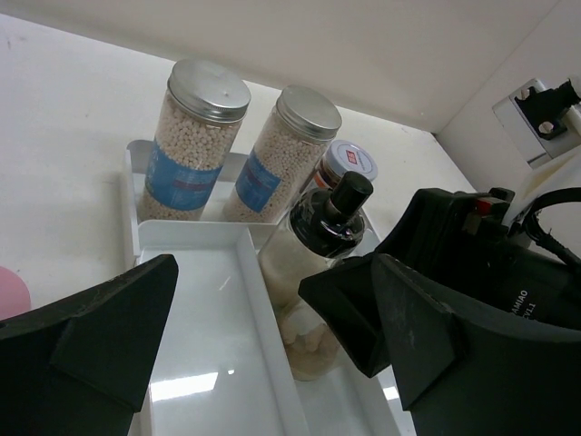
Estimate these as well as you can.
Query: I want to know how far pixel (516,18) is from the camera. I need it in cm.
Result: 67.9 cm
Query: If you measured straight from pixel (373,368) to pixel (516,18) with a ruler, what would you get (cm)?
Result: 79.2 cm
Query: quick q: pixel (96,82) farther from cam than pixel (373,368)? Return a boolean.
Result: true
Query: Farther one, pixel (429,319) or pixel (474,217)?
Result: pixel (474,217)
